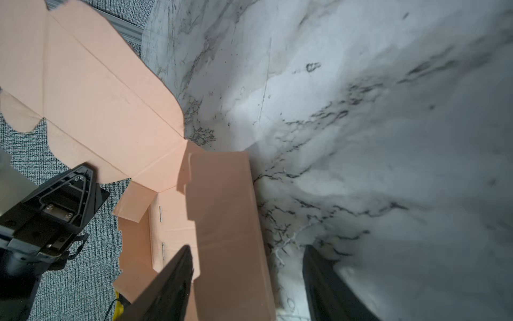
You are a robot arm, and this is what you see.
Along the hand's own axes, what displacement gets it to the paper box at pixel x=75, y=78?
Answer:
121 millimeters left, 77 millimeters up, 69 millimeters forward
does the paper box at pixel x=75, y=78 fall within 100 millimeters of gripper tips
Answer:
no
